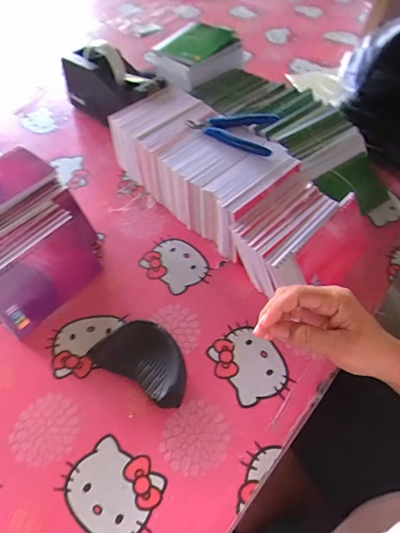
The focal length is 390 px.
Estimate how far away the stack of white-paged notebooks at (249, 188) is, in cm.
52.6
